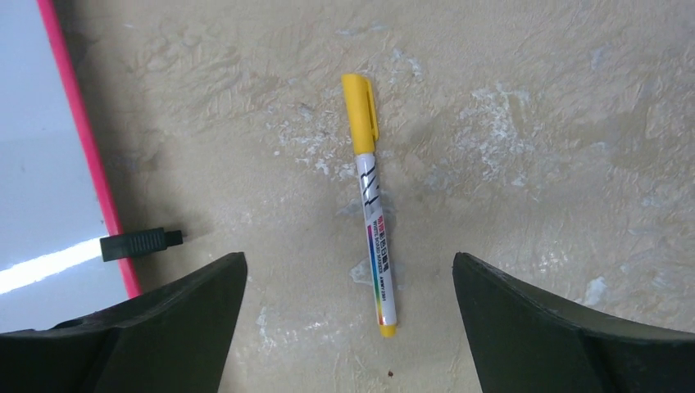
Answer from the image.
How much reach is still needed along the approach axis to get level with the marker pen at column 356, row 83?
88mm
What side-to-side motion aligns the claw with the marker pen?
right: 3mm
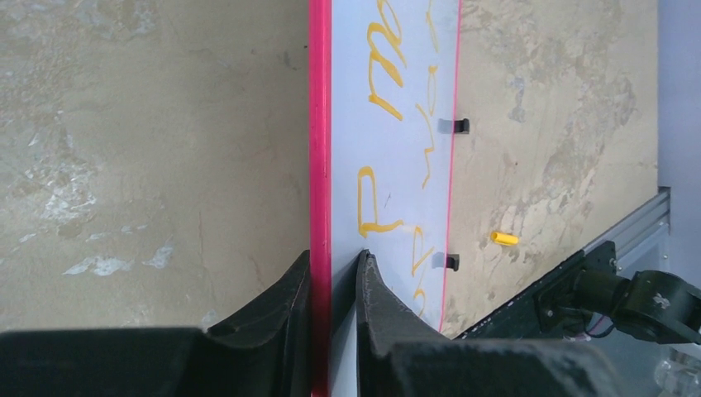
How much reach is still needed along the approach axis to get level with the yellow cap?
188mm
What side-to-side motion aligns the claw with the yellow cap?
right: 199mm
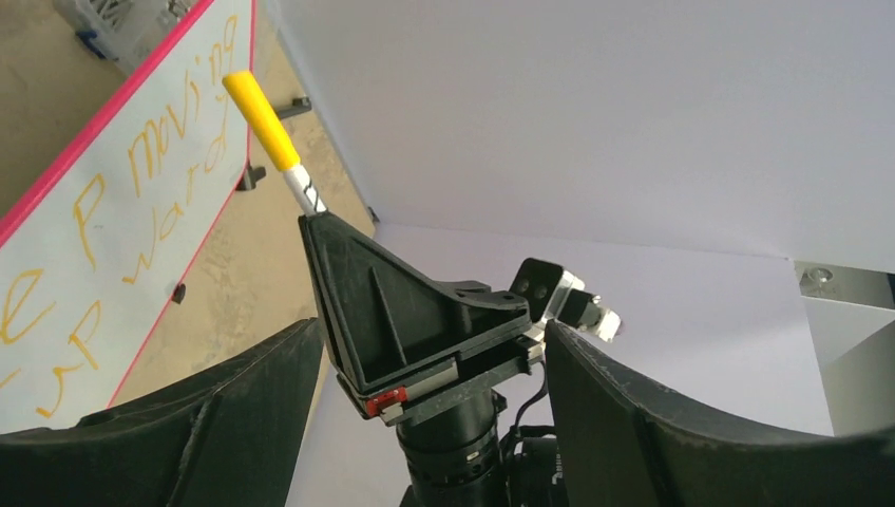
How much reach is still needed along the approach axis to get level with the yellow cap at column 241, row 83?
87mm
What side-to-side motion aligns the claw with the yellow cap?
left: 75mm
